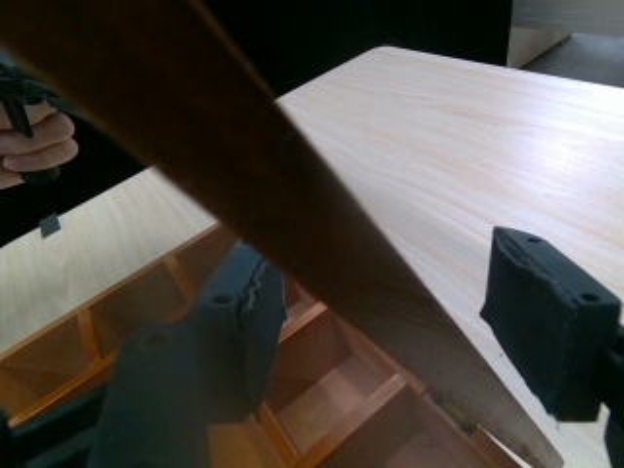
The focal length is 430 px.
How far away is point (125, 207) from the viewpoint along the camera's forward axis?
50.8cm

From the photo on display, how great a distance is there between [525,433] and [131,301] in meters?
0.270

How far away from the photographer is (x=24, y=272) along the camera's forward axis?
0.466 meters

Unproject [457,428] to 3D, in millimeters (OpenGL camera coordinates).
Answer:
(60, -81, -171)

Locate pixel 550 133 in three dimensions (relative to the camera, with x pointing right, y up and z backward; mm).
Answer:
(221, 93, -372)

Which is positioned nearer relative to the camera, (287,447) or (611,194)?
(287,447)

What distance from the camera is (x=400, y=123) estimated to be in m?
0.465

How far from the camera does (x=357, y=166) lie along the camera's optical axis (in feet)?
1.399

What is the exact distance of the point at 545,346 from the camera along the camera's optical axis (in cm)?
7.3

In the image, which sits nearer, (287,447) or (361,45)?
(287,447)

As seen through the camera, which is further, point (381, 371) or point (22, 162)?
point (22, 162)

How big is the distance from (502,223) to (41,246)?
482mm

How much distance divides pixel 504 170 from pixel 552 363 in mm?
320

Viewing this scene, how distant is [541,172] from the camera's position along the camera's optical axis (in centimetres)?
33.8

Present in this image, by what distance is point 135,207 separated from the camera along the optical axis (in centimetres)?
50.2

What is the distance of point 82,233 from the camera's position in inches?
19.42

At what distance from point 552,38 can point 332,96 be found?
1.711 m
